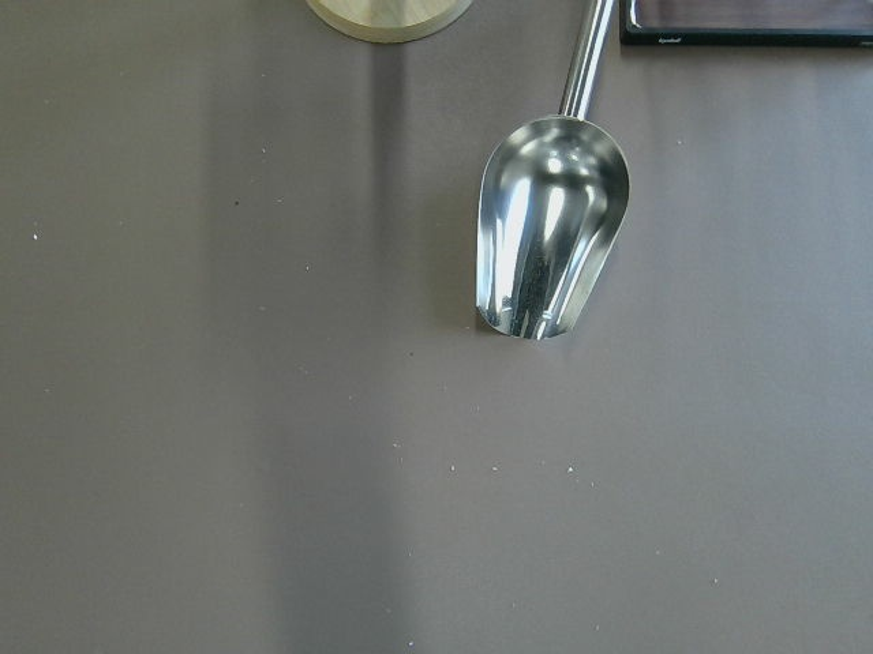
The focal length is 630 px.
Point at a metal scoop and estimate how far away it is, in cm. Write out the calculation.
Position in the image: (555, 184)
Edges: (488, 162), (628, 174)
Span in the image = sqrt((628 - 488)^2 + (174 - 162)^2) = 141 px
True span: about 9.1 cm
Distance from the camera = focal length * true span / span in the image = 630 * 9.1 / 141 = 40.7 cm
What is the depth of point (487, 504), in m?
0.433
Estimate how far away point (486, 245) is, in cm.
42.3
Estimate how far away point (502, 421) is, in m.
0.438
